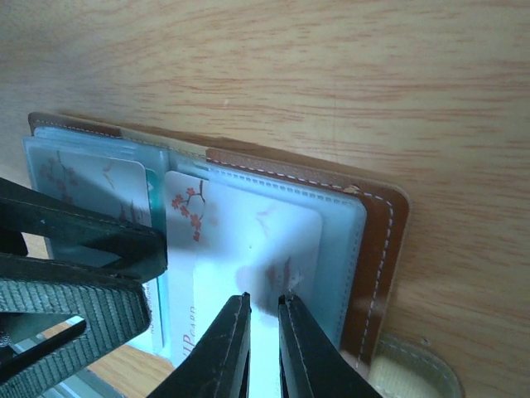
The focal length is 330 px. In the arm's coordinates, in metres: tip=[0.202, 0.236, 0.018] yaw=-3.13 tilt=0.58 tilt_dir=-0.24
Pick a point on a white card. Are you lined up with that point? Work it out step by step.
White card: pixel (236, 240)
Going straight down, the gripper lands at: (269, 307)
Error right in the image ≈ -0.011 m
Error up in the image ≈ 0.019 m
Image right, in the arm's axes = (cos(yaw), sin(yaw)) = (cos(-3.13), sin(-3.13)) = (-1.000, -0.012)
Image up, in the arm's axes = (-sin(yaw), cos(yaw)) = (0.012, -1.000)
Move = error right × image right + error up × image up = -0.011 × (-1.000, -0.012) + 0.019 × (0.012, -1.000) = (0.011, -0.019) m
Target = tip + move = (0.202, 0.236) + (0.011, -0.019) = (0.213, 0.217) m
Distance to move = √(0.011² + (-0.019)²) = 0.022 m
Lined up (within 0.02 m)? 0.022 ≥ 0.02, so no
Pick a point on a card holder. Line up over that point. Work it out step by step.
Card holder: pixel (385, 203)
Going straight down, the gripper lands at: (269, 307)
Error right in the image ≈ 0.027 m
Error up in the image ≈ 0.037 m
Image right, in the arm's axes = (cos(yaw), sin(yaw)) = (cos(-3.13), sin(-3.13)) = (-1.000, -0.012)
Image up, in the arm's axes = (-sin(yaw), cos(yaw)) = (0.012, -1.000)
Move = error right × image right + error up × image up = 0.027 × (-1.000, -0.012) + 0.037 × (0.012, -1.000) = (-0.027, -0.037) m
Target = tip + move = (0.202, 0.236) + (-0.027, -0.037) = (0.175, 0.199) m
Distance to move = √((-0.027)² + (-0.037)²) = 0.046 m
Lined up to begin with (within 0.02 m)? 0.046 ≥ 0.02, so no
